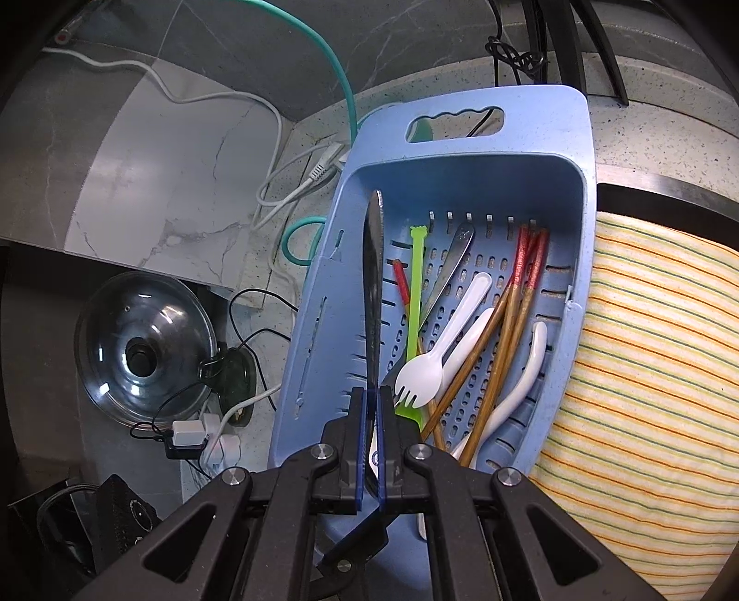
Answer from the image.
How do the slotted light-blue plastic basket @ (582, 240) and the white plastic spork @ (427, 365) compare, which is closer to the camera? The slotted light-blue plastic basket is the nearer one.
What's farther from the viewpoint: the point at (402, 264) or the lime-green plastic stick @ (414, 300)? The point at (402, 264) is further.
Depth check: is the point at (184, 162) in front of the point at (259, 324) from the camera's point of view? Answer yes or no. Yes.
The white plastic spork @ (427, 365) is how far from the slotted light-blue plastic basket @ (582, 240)? Best guess: 12.8 cm.
Can you tell if the point at (478, 376) is more than 8 cm away from the camera? Answer yes or no. Yes.
So which is further, the point at (132, 292) or the point at (601, 367)? the point at (132, 292)
For this image, determine the depth of the point at (602, 247). 12.0 cm or so.
